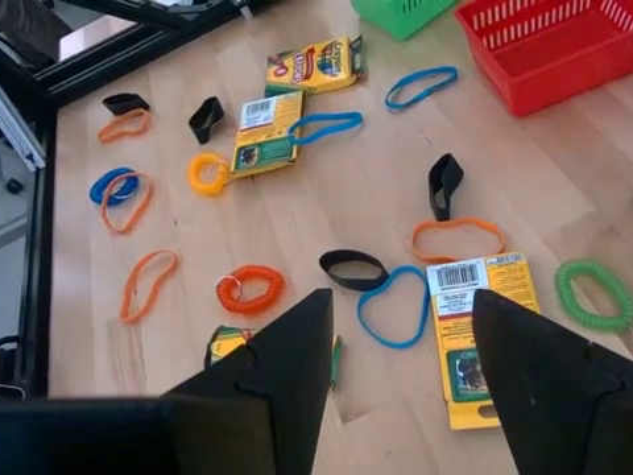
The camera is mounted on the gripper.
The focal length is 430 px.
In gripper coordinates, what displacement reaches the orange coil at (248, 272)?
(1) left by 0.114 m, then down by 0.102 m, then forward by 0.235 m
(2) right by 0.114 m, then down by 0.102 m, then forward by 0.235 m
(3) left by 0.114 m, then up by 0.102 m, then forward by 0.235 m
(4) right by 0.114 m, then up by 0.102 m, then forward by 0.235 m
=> (1) left by 0.114 m, then down by 0.102 m, then forward by 0.235 m
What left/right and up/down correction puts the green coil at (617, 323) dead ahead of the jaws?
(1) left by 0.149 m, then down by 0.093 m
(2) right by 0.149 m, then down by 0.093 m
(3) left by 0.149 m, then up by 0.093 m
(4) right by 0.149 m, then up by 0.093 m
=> (2) right by 0.149 m, then down by 0.093 m
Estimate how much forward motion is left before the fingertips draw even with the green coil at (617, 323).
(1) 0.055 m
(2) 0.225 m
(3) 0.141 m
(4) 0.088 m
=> (3) 0.141 m
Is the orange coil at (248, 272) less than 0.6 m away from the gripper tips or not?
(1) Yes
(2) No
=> (1) Yes
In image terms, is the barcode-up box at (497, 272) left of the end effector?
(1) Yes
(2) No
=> (2) No
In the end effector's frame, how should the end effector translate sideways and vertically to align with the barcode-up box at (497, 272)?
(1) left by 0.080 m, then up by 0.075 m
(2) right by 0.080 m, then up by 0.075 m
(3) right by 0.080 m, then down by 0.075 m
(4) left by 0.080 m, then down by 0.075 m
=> (3) right by 0.080 m, then down by 0.075 m
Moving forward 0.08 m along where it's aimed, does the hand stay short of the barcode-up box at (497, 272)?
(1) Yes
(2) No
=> (1) Yes
